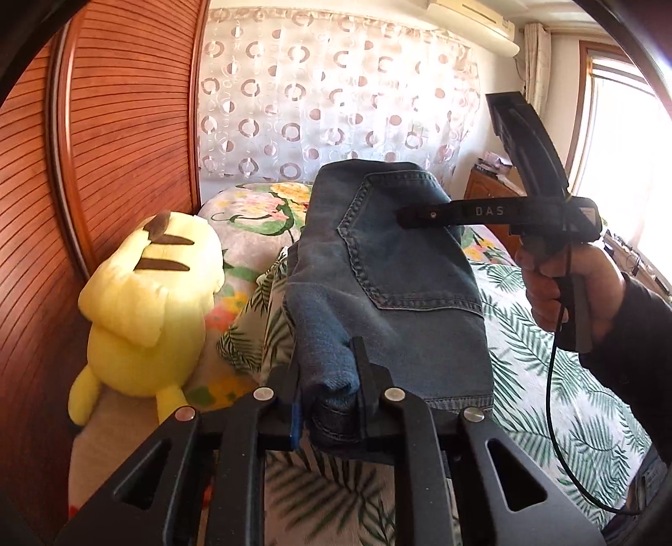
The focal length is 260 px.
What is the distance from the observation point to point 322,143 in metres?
1.71

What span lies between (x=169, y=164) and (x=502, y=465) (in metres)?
0.98

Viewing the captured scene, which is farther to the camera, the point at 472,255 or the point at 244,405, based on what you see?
the point at 472,255

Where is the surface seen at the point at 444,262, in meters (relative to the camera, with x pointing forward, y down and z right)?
(0.174, -0.014, 0.082)

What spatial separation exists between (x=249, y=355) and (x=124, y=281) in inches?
9.07

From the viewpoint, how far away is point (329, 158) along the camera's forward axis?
1786 mm

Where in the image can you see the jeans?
(391, 269)

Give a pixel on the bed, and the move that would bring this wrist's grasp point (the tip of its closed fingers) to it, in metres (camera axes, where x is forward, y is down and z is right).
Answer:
[525,336], offset (0.130, 0.036, 0.253)

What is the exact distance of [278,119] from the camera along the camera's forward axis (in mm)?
1550

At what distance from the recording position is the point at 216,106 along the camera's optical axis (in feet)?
4.60

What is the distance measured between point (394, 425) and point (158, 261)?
444mm

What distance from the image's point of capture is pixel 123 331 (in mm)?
247

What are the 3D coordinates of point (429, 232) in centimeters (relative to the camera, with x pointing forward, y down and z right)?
(18.4, -3.8, 7.5)

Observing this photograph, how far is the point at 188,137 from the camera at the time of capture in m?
0.78

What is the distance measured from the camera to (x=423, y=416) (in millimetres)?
65

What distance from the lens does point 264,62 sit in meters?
1.26

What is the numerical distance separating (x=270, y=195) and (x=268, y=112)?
93.7 centimetres

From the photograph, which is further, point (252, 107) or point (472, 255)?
point (252, 107)

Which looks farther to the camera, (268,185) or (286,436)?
(268,185)
